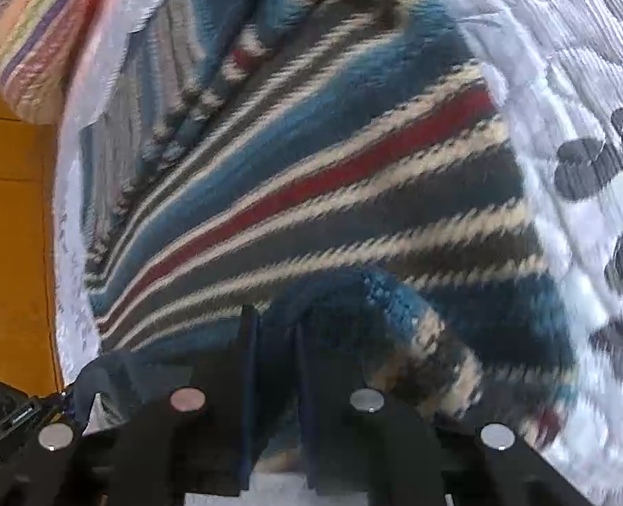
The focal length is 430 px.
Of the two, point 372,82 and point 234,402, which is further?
point 372,82

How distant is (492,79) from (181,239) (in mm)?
241

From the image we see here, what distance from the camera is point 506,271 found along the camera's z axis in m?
0.122

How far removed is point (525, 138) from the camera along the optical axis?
0.413ft

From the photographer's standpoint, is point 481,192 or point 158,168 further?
point 158,168

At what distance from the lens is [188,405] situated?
0.077 meters

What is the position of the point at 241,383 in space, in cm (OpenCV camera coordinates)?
(-1.4, 2.7, 8.5)

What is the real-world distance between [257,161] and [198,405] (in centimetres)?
17.5

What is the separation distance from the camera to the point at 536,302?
4.51 inches

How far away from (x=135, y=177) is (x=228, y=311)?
159 millimetres

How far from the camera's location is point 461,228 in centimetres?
13.7

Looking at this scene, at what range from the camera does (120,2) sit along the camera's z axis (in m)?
0.531

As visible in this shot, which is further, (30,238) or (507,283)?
(30,238)

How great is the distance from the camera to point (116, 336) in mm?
424

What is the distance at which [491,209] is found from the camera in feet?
0.419

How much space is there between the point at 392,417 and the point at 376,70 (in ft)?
0.453

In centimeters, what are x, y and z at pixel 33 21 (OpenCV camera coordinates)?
(-52.1, -43.0, 58.6)

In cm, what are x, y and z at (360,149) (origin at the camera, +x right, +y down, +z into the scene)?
(2.1, -4.3, 17.4)

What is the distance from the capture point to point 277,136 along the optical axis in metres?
0.218

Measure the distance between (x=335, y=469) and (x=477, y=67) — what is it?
0.129 metres

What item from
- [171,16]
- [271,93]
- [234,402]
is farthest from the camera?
[171,16]

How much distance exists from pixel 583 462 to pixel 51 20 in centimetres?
89.5

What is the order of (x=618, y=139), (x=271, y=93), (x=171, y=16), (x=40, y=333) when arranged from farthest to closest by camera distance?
(x=40, y=333) → (x=171, y=16) → (x=271, y=93) → (x=618, y=139)
